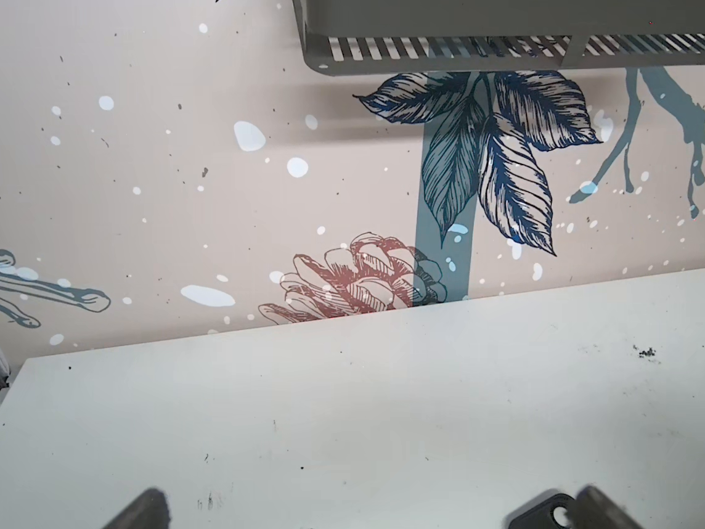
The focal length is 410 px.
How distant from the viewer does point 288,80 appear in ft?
1.429

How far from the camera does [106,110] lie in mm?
417

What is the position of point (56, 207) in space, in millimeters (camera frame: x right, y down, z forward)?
(-313, -56, 454)

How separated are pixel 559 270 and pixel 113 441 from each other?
0.623 m

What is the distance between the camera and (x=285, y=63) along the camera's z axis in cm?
42.7

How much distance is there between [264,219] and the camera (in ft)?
1.667

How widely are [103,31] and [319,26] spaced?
0.235 metres

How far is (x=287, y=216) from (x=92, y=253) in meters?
0.224

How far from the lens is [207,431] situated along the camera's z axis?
44.3 centimetres

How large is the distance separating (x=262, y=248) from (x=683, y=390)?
1.738 ft

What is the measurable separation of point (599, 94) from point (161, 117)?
1.668ft

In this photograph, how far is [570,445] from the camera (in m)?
0.423

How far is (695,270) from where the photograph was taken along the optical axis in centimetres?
68.6

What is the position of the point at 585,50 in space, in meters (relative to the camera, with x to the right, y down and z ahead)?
(0.175, -0.151, 0.308)

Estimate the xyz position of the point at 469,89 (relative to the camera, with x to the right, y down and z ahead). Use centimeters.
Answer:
(13.5, -18.9, 47.6)

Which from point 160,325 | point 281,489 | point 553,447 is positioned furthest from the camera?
point 160,325

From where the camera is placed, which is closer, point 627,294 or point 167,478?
point 167,478

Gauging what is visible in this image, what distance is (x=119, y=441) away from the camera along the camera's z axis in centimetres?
43.4

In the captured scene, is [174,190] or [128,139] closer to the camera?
[128,139]

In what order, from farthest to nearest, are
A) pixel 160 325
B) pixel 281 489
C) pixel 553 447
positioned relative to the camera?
pixel 160 325
pixel 553 447
pixel 281 489

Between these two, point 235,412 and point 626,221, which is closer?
point 235,412

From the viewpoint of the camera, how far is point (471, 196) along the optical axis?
1.790 feet

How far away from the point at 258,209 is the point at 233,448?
0.247m
